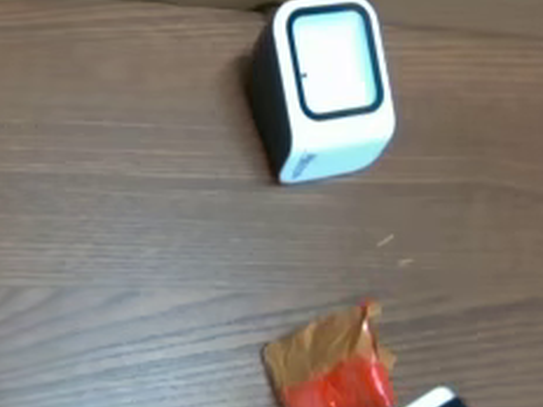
Q: Camera-to-surface at <5, 38> range? I need it in inches.
A: 23.2
Q: Camera-to-surface at <385, 113> range? I need it in inches.
A: 23.8
Q: Camera-to-surface at <258, 80> range? I need it in inches.
A: 24.4
Q: Camera-to-surface at <539, 22> range? I need it in inches.
A: 30.1
Q: Camera-to-surface at <422, 106> range? I need it in inches.
A: 27.8
Q: Camera-to-surface at <153, 167> range? I need it in inches.
A: 23.2
Q: Does the surface at <209, 178> sit beyond the 12 inches mark from the camera?
A: Yes.
Q: Estimate, in the real 3D scene, the distance from the surface at <422, 106> to the surface at <209, 178>. I need it in inches.
A: 8.6
